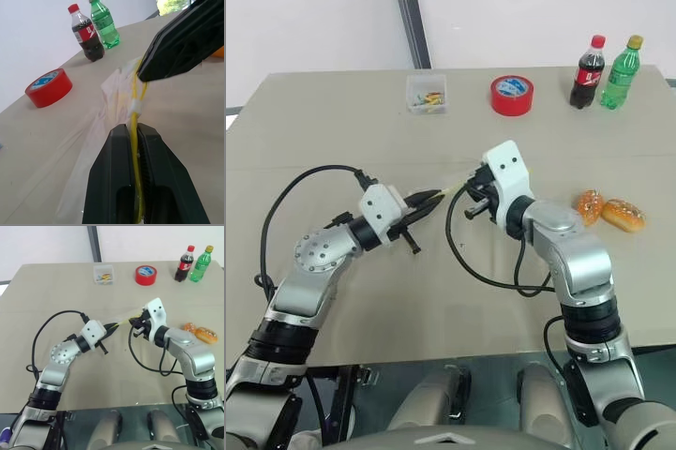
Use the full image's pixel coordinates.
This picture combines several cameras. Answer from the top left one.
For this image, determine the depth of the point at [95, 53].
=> 537mm
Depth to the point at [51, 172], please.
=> 243mm
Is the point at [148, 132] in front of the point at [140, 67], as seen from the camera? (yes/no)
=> yes
